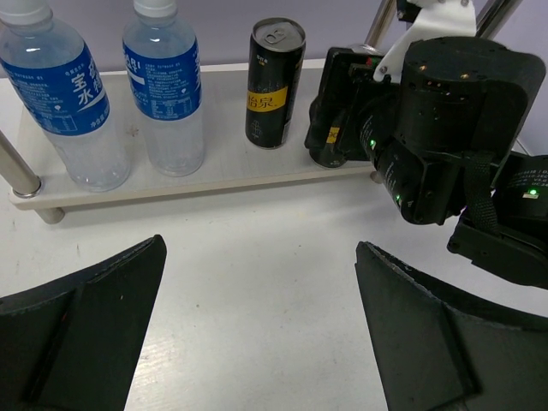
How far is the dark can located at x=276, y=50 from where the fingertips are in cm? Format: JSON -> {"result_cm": 23.6}
